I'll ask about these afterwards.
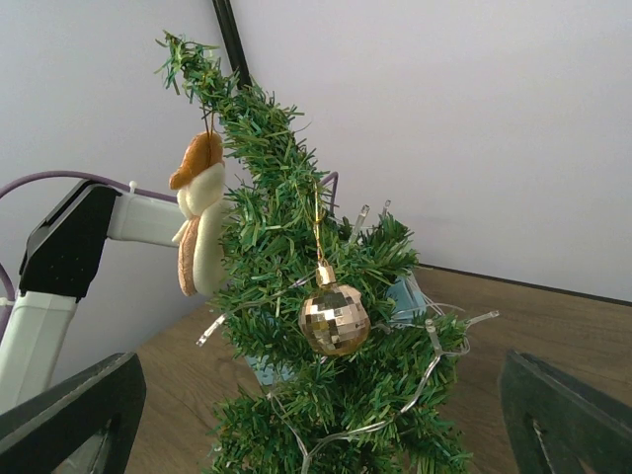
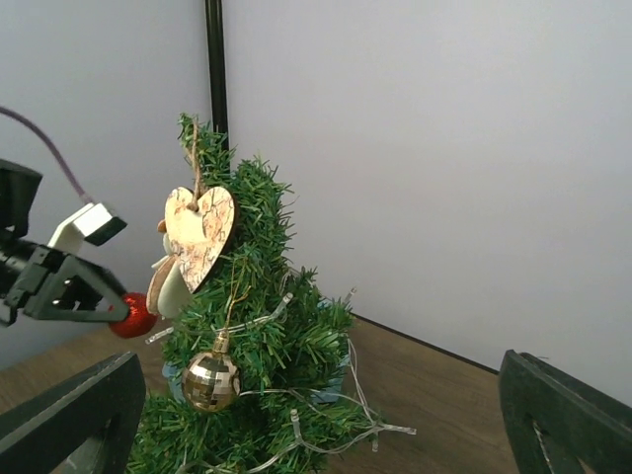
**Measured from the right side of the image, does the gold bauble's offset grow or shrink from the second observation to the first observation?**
shrink

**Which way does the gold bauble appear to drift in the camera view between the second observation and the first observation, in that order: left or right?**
right

